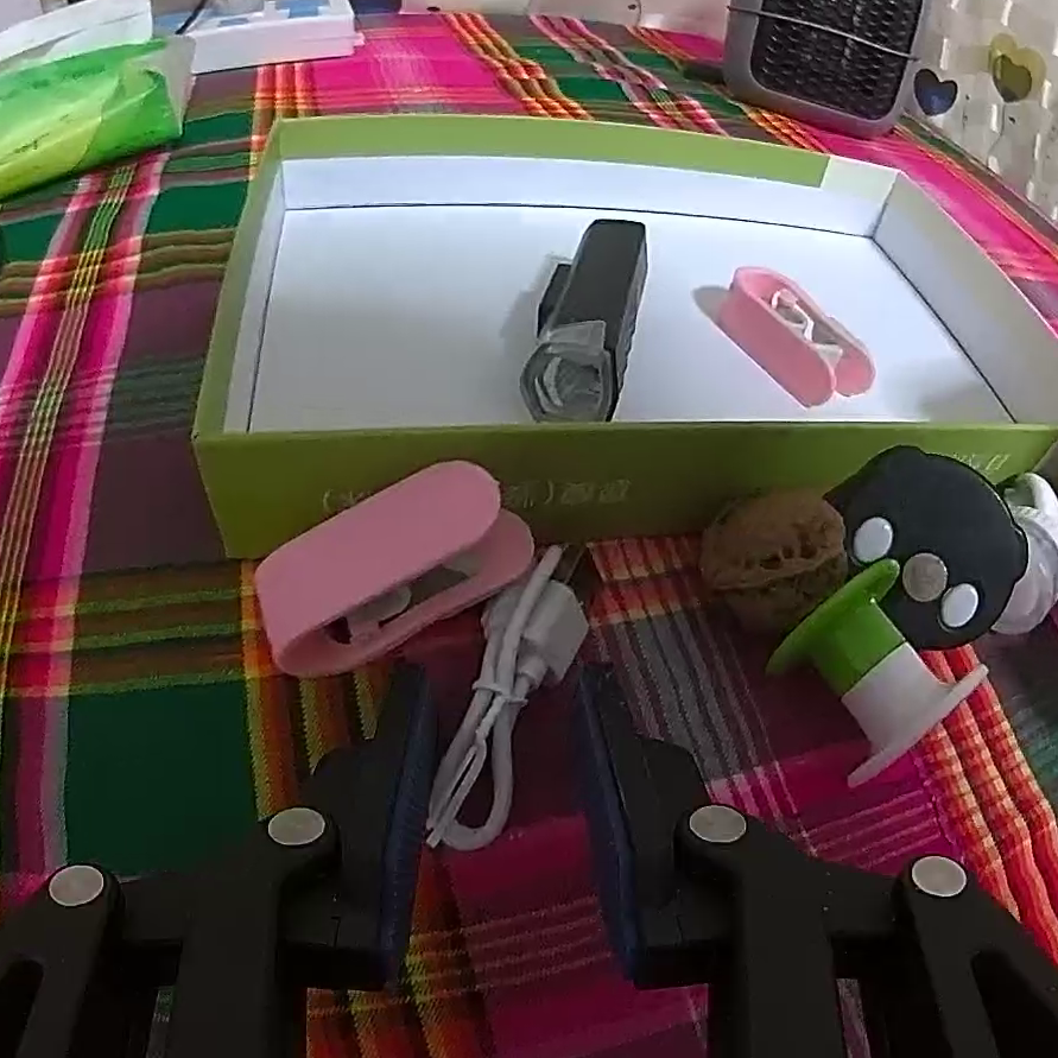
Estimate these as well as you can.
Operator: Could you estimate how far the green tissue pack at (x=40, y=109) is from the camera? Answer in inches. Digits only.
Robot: 9.0
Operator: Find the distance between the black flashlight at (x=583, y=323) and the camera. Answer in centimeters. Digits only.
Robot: 16.0
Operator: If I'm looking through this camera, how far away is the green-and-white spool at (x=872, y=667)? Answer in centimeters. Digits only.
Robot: 11.7
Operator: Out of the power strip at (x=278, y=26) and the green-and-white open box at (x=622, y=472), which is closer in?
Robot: green-and-white open box
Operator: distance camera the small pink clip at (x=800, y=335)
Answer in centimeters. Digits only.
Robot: 18.8
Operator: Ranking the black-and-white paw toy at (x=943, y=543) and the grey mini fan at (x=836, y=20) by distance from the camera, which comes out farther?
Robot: grey mini fan
